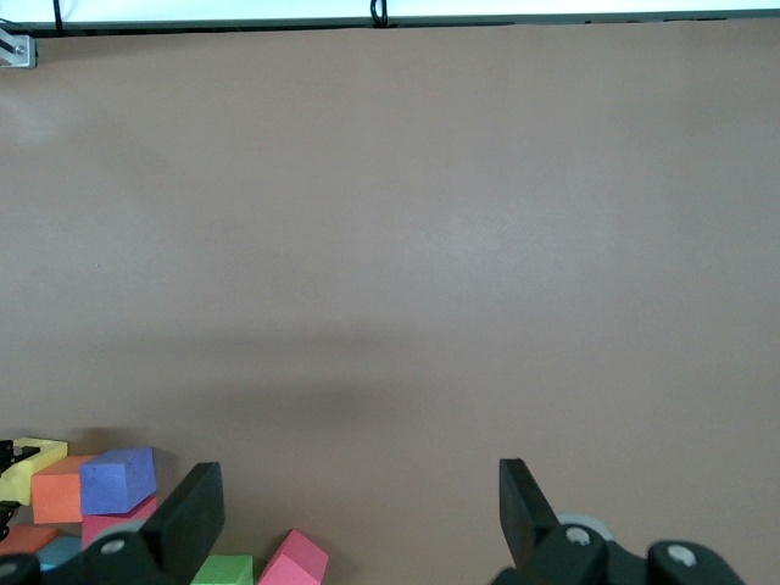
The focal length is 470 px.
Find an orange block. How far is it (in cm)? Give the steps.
Position in the image: (57, 482)
Edge pixels: (62, 460), (62, 522)
Size in the image = 522 − 460 = 62 px
Real size ≈ 7.4 cm
Depth = focal length × real size / size in the image = 470 × 7.4 / 62 = 56.1 cm
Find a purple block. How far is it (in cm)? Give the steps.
Position in the image: (117, 480)
Edge pixels: (116, 450), (119, 513)
Size in the image = √((119 − 116)² + (513 − 450)²) = 63 px
Real size ≈ 7.8 cm
Depth = focal length × real size / size in the image = 470 × 7.8 / 63 = 58.2 cm
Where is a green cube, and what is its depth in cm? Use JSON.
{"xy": [223, 563], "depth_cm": 60.2}
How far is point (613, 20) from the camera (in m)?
0.59
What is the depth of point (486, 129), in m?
0.60
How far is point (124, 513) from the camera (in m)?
0.57
